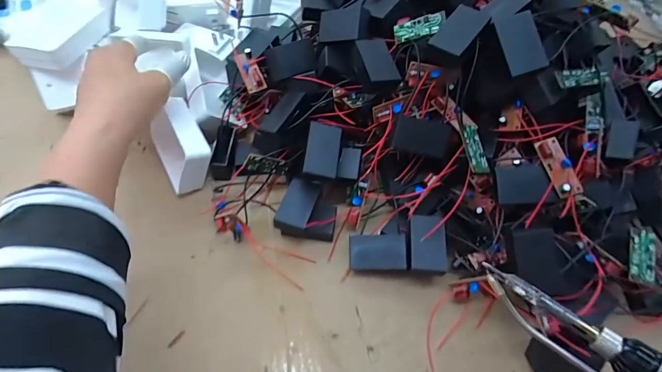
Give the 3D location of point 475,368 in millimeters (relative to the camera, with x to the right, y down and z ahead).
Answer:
(111, 141, 295)

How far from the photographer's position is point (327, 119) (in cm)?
34.5

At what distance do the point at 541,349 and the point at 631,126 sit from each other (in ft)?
0.588

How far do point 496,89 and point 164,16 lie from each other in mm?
380

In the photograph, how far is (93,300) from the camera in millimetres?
203

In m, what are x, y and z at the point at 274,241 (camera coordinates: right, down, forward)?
(-0.052, 0.050, 0.339)

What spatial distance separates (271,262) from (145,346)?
0.375ft

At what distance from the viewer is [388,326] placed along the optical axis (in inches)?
12.09

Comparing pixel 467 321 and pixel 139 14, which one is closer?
pixel 467 321

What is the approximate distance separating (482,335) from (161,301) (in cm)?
26.4

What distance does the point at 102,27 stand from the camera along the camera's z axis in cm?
40.8

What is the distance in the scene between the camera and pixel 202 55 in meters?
0.394

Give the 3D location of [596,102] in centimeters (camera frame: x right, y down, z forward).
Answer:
(22.2, -7.0, 31.6)

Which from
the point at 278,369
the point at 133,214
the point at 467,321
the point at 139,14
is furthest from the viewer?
the point at 139,14

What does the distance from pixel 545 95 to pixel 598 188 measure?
97 mm

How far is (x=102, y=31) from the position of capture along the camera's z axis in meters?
0.409

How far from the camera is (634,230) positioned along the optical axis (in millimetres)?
296

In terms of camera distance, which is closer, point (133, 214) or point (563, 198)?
point (563, 198)

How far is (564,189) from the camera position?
273mm

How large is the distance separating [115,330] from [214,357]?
0.095 meters

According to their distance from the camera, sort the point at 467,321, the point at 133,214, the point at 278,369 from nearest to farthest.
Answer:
1. the point at 278,369
2. the point at 467,321
3. the point at 133,214

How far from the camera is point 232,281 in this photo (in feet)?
1.043

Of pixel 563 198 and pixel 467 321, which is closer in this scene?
pixel 563 198
